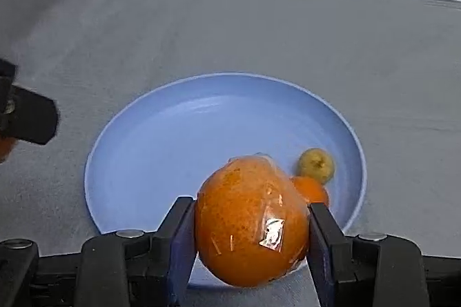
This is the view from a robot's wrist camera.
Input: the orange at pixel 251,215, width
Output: It measures about 30 mm.
